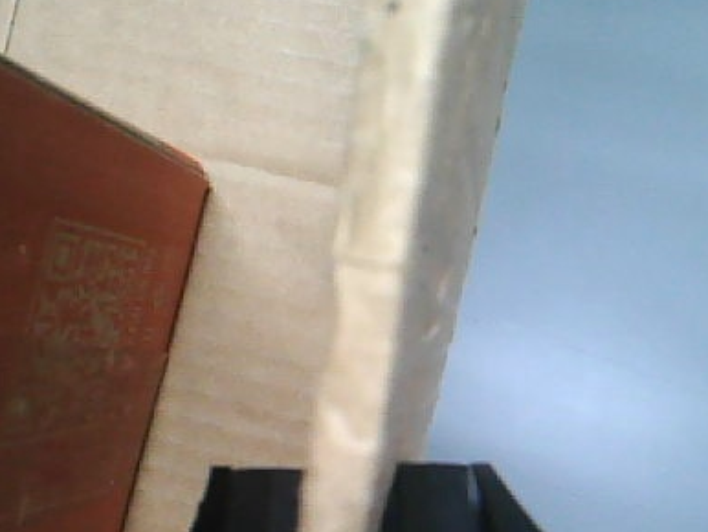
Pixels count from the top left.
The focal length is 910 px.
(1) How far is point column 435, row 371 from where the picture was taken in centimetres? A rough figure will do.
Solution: 15 cm
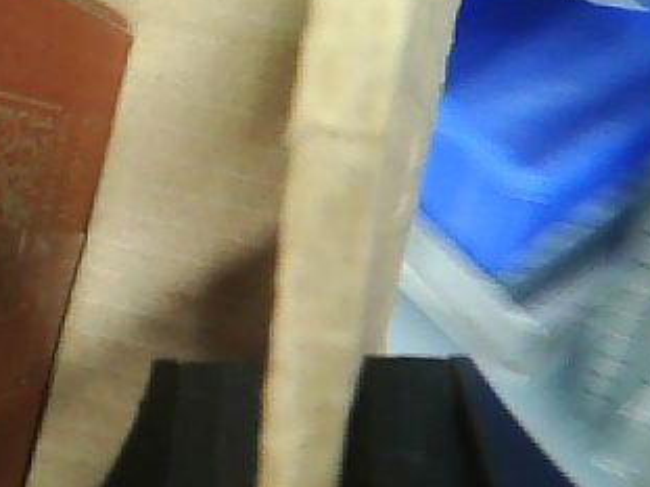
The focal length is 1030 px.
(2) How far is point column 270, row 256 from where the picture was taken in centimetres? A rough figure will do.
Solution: 27 cm
